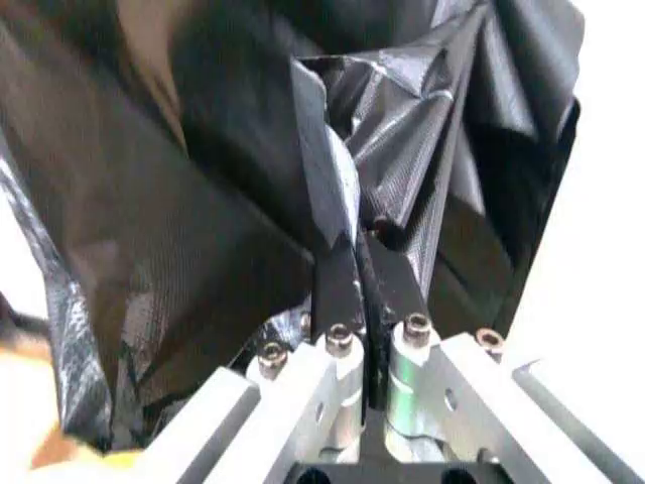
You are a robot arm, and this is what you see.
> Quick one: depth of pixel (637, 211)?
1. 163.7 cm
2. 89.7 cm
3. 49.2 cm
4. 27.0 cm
4.
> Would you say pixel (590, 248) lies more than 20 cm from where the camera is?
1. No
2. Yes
2.
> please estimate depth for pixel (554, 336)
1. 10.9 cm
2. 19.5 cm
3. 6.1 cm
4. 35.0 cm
4.
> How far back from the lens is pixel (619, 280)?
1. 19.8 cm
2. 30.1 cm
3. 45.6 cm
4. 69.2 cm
2.
